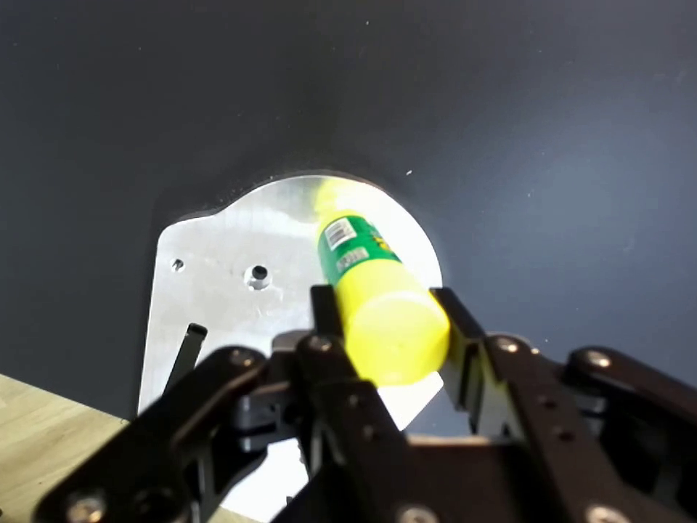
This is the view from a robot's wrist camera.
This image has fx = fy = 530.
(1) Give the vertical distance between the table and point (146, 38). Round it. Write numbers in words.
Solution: Zero centimetres.
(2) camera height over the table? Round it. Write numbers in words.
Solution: Thirty centimetres.
